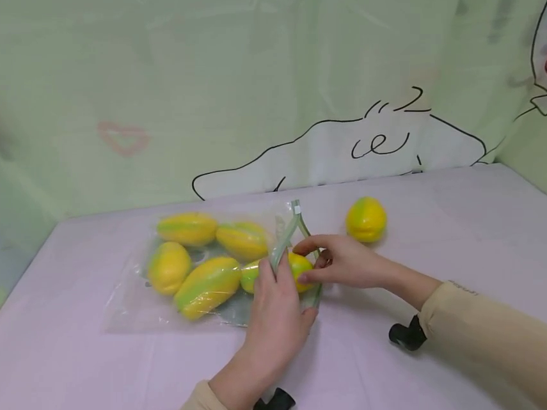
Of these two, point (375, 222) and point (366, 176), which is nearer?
point (375, 222)

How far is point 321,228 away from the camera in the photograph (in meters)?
0.688

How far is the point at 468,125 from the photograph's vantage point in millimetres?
610

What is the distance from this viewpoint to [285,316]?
332 millimetres

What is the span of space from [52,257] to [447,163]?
0.843 meters

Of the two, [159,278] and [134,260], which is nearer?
[159,278]

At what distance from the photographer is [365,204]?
0.529 metres

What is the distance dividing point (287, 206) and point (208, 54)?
0.273 metres

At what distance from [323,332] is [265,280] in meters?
0.130

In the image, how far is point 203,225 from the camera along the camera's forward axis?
0.540 metres

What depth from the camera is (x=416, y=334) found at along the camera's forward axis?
357 millimetres

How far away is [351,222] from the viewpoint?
513mm

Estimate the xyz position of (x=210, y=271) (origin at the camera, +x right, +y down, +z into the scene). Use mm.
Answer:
(-93, 109, 454)

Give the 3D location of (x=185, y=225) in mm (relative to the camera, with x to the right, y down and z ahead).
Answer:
(-156, 40, 541)

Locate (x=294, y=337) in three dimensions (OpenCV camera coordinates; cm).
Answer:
(2.3, 15.7, 32.7)

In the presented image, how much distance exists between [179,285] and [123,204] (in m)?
0.290

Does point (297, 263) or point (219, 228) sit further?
point (219, 228)

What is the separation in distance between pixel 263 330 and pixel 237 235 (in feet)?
0.707

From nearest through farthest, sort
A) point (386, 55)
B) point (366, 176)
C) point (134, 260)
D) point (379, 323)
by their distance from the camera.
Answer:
point (379, 323) → point (386, 55) → point (134, 260) → point (366, 176)

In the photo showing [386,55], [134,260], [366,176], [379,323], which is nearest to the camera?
[379,323]

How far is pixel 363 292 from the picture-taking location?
1.483 feet

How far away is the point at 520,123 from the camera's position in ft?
2.066

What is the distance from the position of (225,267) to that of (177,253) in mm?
88
